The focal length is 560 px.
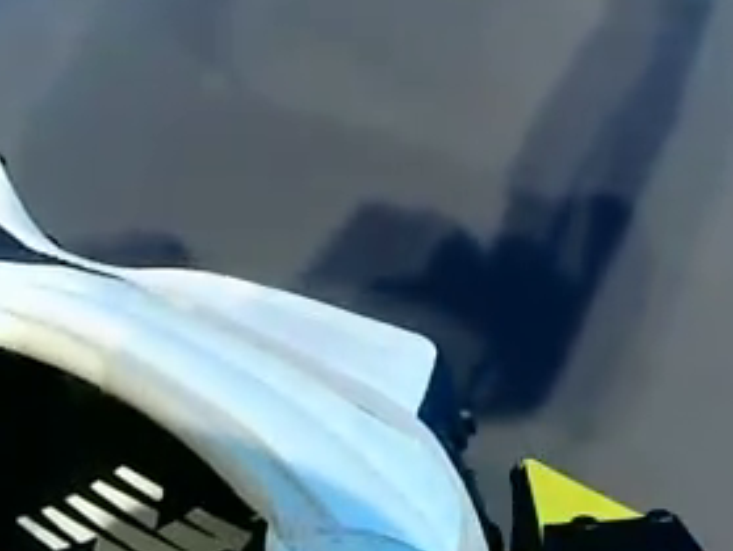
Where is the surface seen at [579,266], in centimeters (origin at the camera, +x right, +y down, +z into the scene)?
(15.9, -0.6, 39.6)

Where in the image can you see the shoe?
(114, 371)

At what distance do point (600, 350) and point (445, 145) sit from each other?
19.6 cm

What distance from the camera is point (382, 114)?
0.41 metres

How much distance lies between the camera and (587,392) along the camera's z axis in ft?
1.27

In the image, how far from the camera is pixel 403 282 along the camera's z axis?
0.40 meters

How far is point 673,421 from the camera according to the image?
385 millimetres

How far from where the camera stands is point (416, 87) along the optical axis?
41.0 centimetres

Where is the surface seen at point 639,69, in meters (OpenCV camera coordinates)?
(0.229, -0.178, 0.410)

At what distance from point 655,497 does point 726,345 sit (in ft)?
0.47

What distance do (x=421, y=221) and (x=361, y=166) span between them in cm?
6.1

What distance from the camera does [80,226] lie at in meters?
0.40

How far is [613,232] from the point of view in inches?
15.70

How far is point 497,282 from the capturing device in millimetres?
397

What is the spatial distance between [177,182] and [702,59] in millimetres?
466
